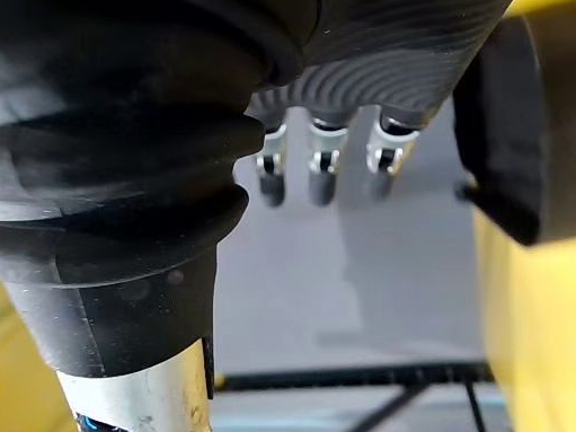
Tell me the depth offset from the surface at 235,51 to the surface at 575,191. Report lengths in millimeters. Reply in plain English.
The front-to-back separation from the surface at 235,51 back to the surface at 575,191 is 138 mm.
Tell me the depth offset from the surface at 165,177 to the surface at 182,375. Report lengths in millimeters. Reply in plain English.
The front-to-back separation from the surface at 165,177 back to the surface at 182,375 is 20 mm.
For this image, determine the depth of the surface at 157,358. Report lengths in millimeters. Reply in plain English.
Seen from the camera, the surface at 157,358 lies at a depth of 67 mm.
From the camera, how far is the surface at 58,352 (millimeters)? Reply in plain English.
The depth at the surface at 58,352 is 64 mm.
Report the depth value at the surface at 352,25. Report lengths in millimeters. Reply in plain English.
The distance from the camera to the surface at 352,25 is 68 mm.
